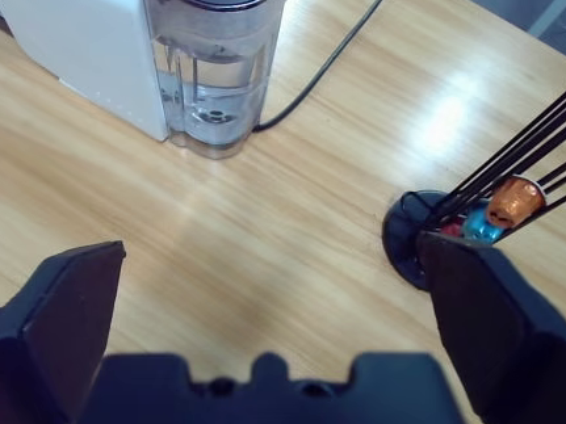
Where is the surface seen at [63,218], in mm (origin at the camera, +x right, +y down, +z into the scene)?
(-198, 6, 347)

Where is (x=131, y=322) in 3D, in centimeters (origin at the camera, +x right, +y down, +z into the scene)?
(-12.8, 9.3, 31.7)

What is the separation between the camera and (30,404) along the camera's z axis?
2.85 inches

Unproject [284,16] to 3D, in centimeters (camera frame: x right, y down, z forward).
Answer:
(0.1, -23.2, 50.1)

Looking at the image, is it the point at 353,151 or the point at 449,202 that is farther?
the point at 353,151

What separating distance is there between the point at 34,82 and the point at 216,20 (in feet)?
0.843

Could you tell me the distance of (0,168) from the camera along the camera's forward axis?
357 mm

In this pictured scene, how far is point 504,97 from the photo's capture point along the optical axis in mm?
505

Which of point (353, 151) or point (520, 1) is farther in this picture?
point (520, 1)

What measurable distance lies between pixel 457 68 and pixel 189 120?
34.7cm

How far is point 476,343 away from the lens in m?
0.088

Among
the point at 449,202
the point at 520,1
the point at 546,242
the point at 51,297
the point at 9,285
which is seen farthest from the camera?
the point at 520,1

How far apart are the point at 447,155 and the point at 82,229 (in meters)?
0.387

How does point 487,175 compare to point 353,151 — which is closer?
point 487,175

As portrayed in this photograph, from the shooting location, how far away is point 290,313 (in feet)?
1.133

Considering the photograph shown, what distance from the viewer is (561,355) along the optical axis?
0.070m

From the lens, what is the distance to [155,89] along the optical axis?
33.2 centimetres

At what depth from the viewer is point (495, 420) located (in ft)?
0.270

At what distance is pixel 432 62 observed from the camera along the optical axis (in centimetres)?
51.0

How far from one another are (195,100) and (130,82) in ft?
0.192

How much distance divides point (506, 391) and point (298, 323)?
0.273 meters

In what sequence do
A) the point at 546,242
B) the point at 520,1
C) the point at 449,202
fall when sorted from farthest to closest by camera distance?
the point at 520,1
the point at 546,242
the point at 449,202

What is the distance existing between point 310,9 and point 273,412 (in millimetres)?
539
